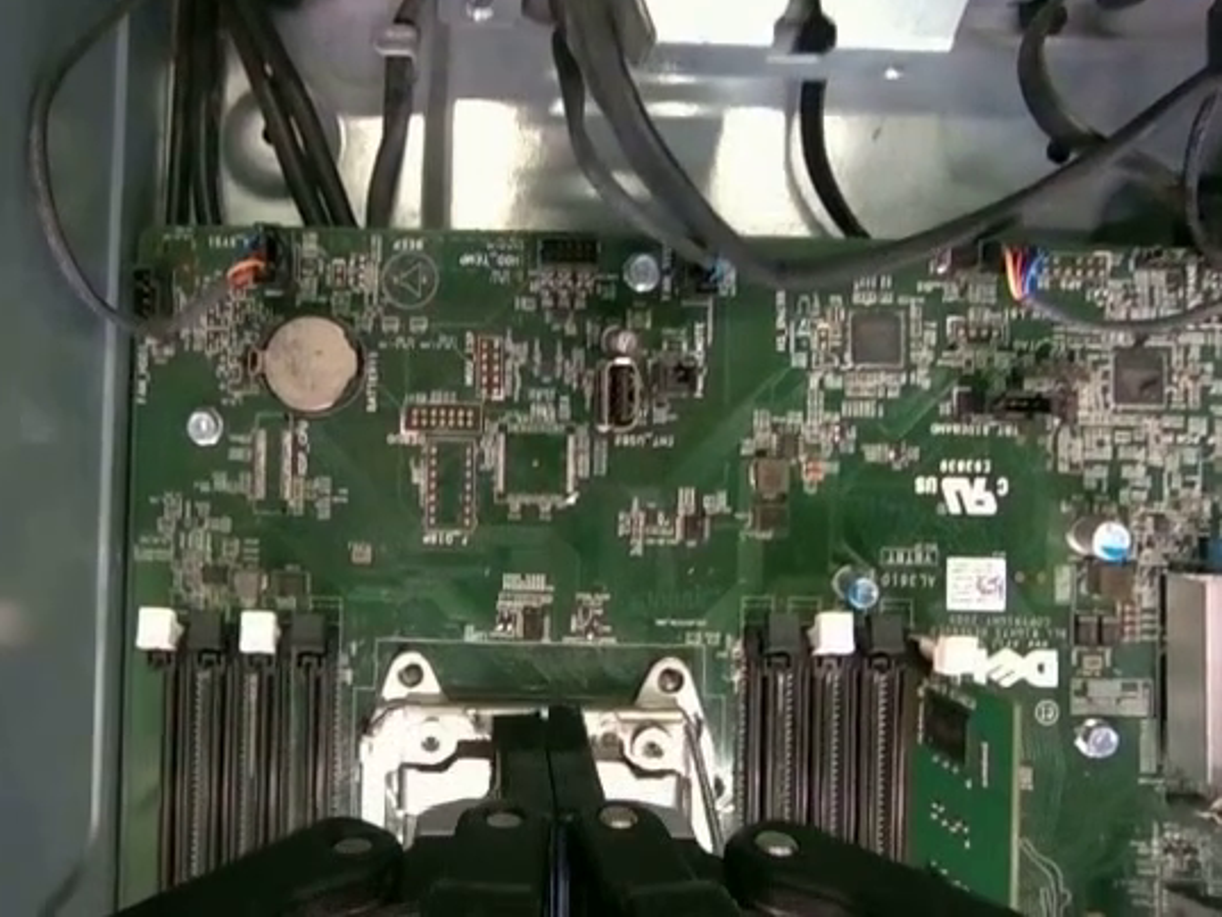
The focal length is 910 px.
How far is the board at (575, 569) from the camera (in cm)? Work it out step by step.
Physical size ~ 22.6 cm
Edge pixels: (127, 563), (1163, 579)
Size in the image = sqrt((1163 - 127)**2 + (579 - 563)**2) = 1036 px
Distance from the camera = focal length * physical size / size in the image = 910 * 22.6 / 1036 = 19.9 cm
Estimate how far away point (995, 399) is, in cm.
19.5
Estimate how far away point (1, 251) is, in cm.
14.8
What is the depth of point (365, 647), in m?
0.195
